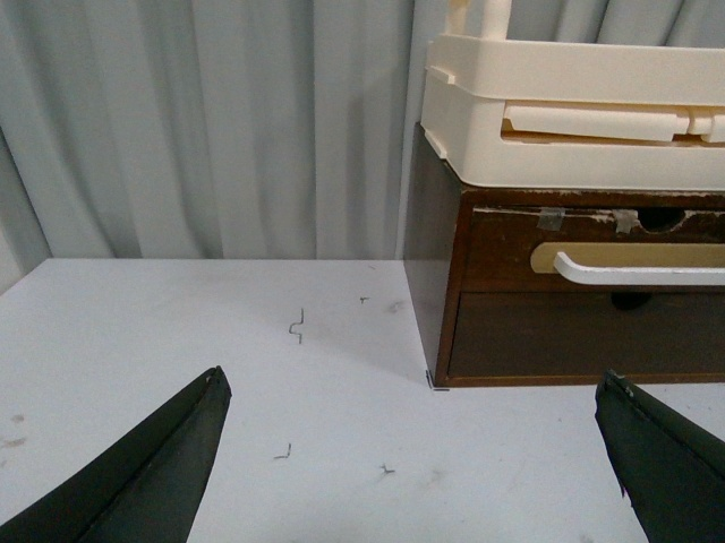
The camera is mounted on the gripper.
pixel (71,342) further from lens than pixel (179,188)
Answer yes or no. No
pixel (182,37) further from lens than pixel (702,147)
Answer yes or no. Yes
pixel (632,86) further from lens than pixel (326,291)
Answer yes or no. No
